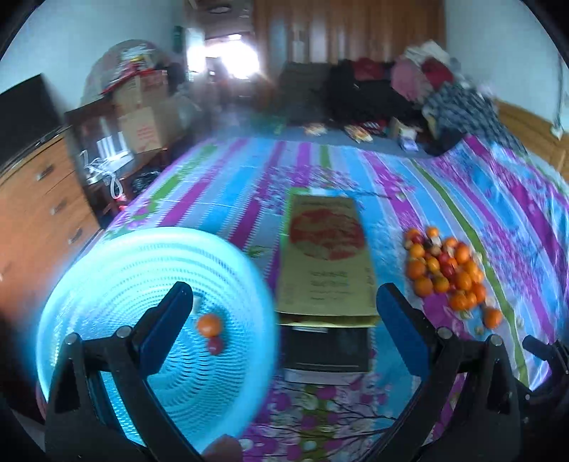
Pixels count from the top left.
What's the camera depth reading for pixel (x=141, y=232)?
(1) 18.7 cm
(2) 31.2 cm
2
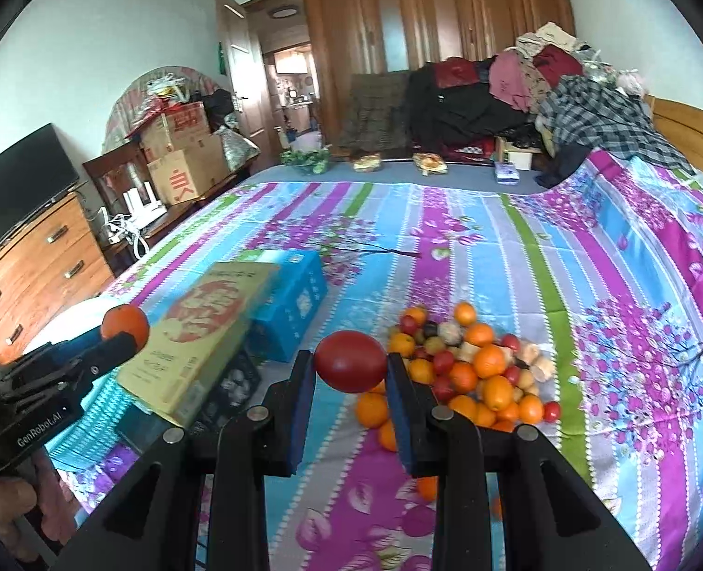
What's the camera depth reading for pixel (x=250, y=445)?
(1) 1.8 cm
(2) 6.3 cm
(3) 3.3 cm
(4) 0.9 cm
2
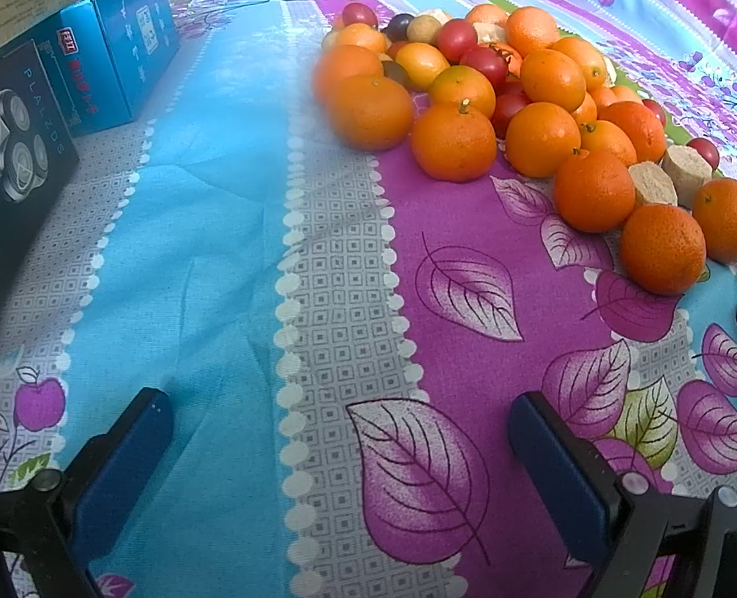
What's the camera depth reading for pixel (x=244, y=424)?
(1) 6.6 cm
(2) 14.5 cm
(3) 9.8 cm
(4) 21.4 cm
3
